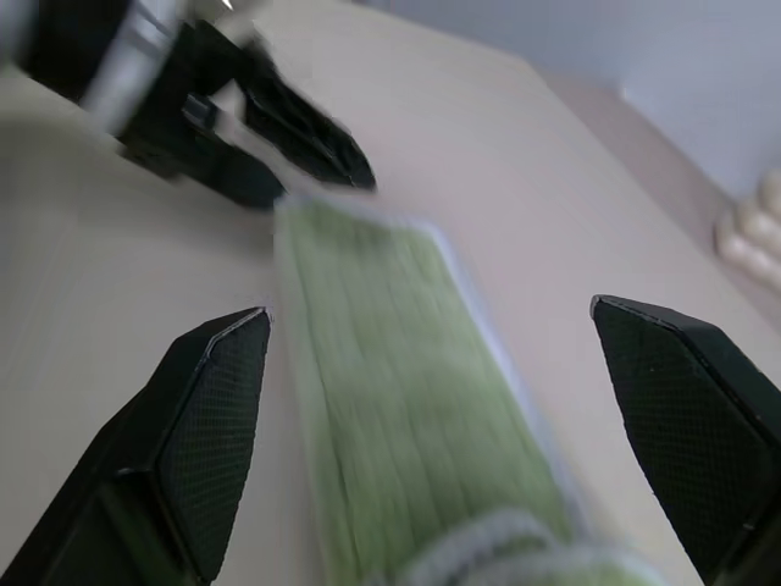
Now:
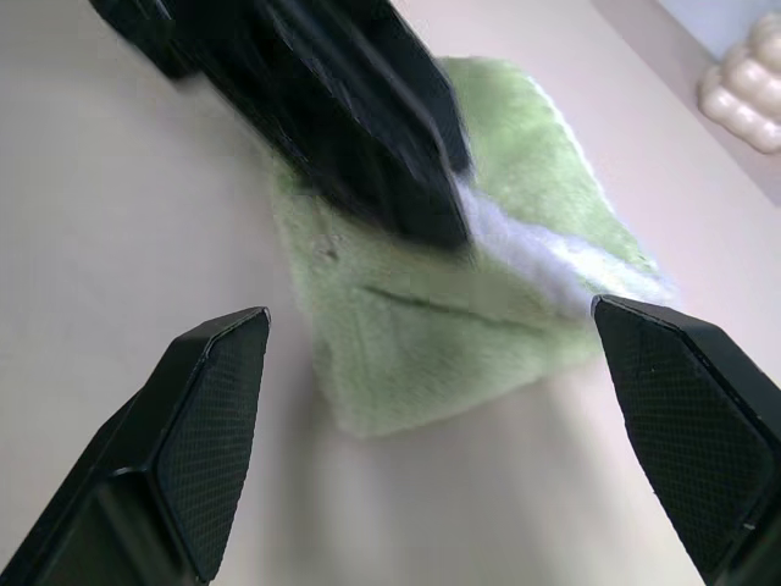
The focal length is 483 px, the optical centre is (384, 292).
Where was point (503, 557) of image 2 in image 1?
out of view
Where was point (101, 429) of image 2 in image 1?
on the gripper
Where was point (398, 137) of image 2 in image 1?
moved
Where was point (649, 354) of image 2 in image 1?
on the gripper
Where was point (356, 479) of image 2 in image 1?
out of view
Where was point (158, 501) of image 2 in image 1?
on the gripper
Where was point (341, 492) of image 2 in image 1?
out of view
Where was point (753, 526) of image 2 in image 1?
on the gripper
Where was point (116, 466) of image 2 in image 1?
on the gripper
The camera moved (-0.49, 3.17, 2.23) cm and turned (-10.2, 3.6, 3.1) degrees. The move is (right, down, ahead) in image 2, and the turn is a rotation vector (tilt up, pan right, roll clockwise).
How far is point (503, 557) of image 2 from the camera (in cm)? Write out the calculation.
Same point in image 1: out of view, so can't triangulate
Depth: about 12.8 cm
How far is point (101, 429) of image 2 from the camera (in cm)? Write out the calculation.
Same point in image 1: it moves with the camera, so can't triangulate
Depth: about 6.1 cm
